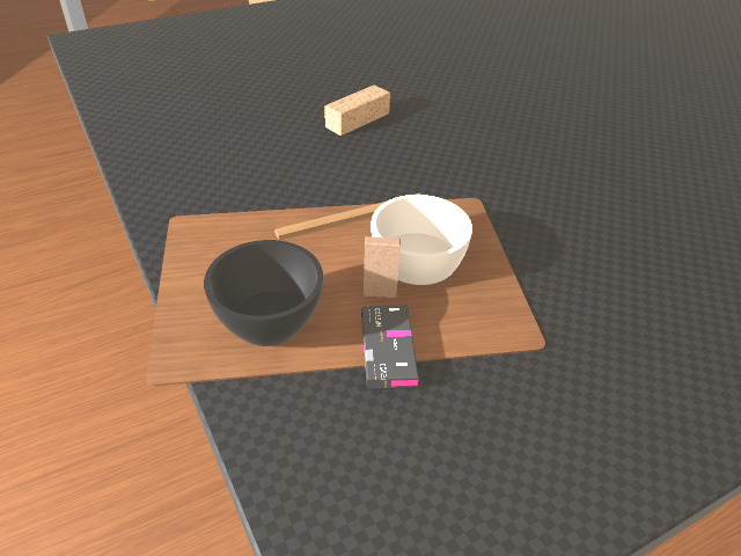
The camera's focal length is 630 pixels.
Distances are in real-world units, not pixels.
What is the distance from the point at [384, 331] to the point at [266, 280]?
Approximately 4.6 inches
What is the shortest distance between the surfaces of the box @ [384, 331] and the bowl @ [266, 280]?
Approximately 1.5 inches
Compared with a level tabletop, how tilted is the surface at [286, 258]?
Approximately 78°
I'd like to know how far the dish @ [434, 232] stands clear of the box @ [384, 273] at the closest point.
Approximately 0.2 inches
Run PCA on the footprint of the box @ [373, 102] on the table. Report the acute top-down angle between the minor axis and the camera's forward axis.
Approximately 45°
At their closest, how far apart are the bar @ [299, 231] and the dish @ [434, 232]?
Approximately 1.4 inches
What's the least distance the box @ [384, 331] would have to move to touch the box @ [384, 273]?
Approximately 0.8 inches
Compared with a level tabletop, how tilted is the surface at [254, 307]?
Approximately 0°
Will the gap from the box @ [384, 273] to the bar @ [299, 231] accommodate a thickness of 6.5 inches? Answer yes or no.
No
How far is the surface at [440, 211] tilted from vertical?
Approximately 6°
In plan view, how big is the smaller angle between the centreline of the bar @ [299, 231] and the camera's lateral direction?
Approximately 25°
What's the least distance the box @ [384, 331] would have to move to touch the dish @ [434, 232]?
Approximately 1.3 inches
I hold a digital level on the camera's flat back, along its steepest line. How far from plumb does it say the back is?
Approximately 43°
